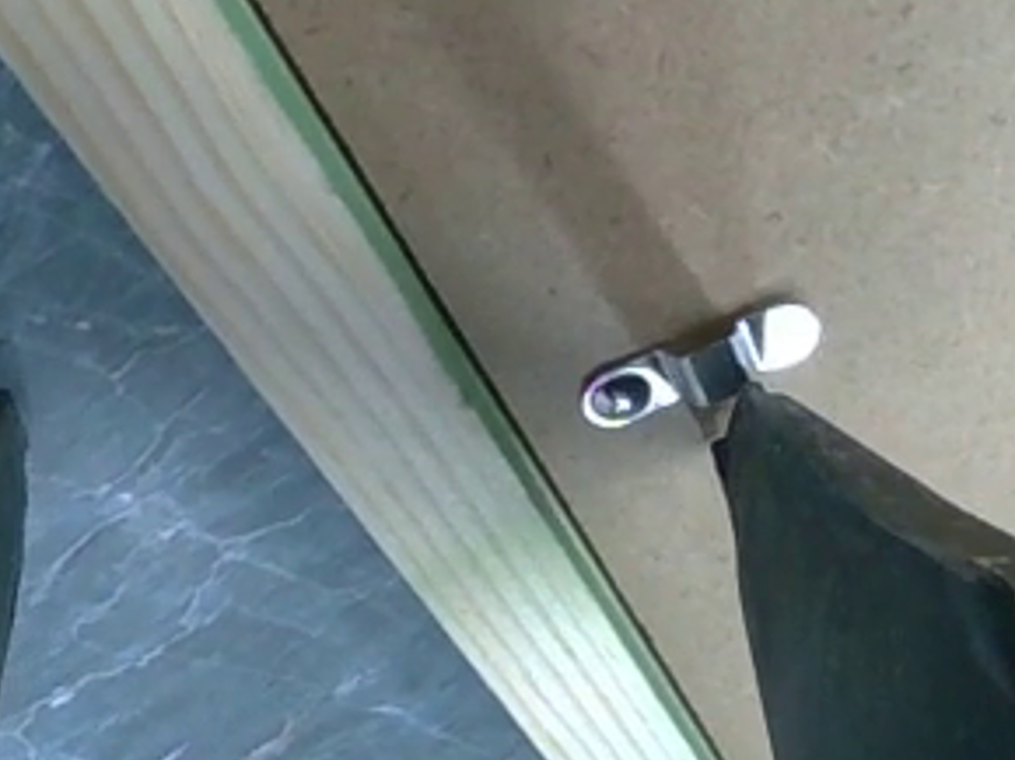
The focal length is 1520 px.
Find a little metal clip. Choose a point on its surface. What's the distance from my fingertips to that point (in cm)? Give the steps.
Where the fingertips would meet: pixel (379, 429), depth ≈ 14.9 cm
Little metal clip: pixel (698, 365), depth ≈ 16.3 cm
Forward = object depth - fingertip depth = 16.3 - 14.9 = 1.4 cm
Right of the fingertips ≈ 3.4 cm
Down from the fingertips ≈ -0.5 cm
Distance = sqrt(forward^2 + right^2 + down^2) = sqrt(1.4^2 + 3.4^2 + (-0.5)^2) = 3.7 cm
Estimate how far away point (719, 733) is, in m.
0.210
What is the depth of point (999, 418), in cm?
17.7
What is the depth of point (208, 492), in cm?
16.5
